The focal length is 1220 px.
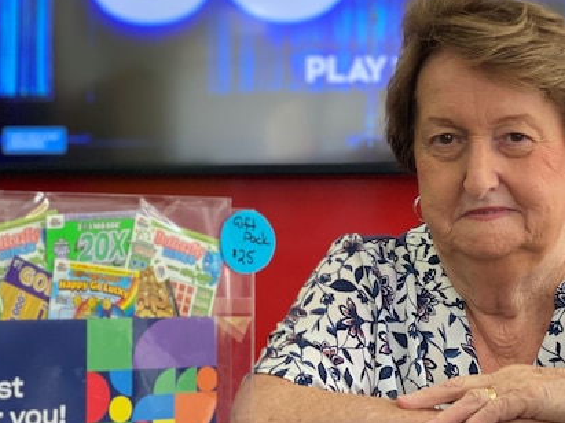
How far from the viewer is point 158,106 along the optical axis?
10.5 ft

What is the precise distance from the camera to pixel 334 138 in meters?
3.16

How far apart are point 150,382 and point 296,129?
206cm

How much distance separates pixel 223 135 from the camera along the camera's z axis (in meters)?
3.19

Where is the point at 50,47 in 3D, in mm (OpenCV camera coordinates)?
(-606, -429, 3207)

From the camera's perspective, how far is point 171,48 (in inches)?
126

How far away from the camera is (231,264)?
121cm

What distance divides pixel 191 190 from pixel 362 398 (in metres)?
1.85

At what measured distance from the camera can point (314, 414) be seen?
56.8 inches

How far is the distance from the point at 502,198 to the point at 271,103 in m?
1.49

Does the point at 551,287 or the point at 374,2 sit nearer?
the point at 551,287

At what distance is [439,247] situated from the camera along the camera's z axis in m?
1.87

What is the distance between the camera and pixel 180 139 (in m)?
3.19

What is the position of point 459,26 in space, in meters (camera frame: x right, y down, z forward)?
(0.27, -0.28, 1.82)

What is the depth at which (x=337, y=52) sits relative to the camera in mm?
3170

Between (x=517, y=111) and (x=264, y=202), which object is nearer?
(x=517, y=111)

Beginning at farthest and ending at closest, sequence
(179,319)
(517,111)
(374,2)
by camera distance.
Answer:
(374,2)
(517,111)
(179,319)

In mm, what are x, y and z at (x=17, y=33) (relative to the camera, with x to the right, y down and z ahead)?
(-692, -465, 3209)

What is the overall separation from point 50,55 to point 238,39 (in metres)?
0.49

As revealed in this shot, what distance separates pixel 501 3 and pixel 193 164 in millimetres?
1473

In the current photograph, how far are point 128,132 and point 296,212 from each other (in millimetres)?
486

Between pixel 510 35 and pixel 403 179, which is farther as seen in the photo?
pixel 403 179

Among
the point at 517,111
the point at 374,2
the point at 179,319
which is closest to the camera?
the point at 179,319
